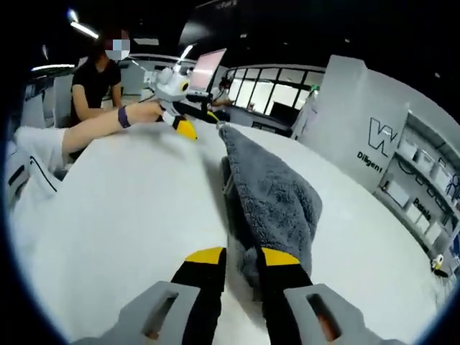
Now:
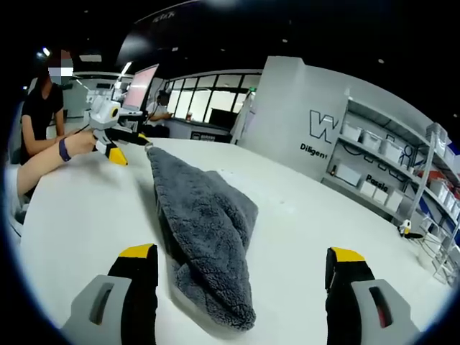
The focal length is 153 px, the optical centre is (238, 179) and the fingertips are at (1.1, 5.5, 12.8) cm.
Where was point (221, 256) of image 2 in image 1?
[292, 246]
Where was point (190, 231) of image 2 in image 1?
[265, 215]
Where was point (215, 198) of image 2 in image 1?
[293, 185]
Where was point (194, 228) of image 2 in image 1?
[269, 213]
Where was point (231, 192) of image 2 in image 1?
[306, 184]
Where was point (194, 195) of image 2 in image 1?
[271, 179]
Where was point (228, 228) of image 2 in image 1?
[302, 218]
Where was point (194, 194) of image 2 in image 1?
[271, 178]
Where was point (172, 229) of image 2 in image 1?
[246, 209]
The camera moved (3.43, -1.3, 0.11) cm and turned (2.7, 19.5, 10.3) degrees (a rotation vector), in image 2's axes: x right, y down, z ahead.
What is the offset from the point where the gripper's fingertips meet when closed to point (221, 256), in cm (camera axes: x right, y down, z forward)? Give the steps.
Same point in image 1: (292, 246)
Lens distortion: too large to triangulate
Depth: about 13.5 cm
Right of the camera: about -1.7 cm
Down from the camera: about 7.6 cm
Offset = (right, down, depth) - fingertips = (-1.7, 7.6, 13.5) - (1.1, 5.5, 12.8) = (-2.8, 2.1, 0.7) cm
Between the fingers? no
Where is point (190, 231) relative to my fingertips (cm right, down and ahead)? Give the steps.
Same point in image 1: (265, 215)
Lens distortion: too large to triangulate
Depth: about 15.1 cm
Right of the camera: about -5.1 cm
Down from the camera: about 5.6 cm
Offset = (right, down, depth) - fingertips = (-5.1, 5.6, 15.1) - (1.1, 5.5, 12.8) = (-6.2, 0.1, 2.3) cm
Between the fingers? no
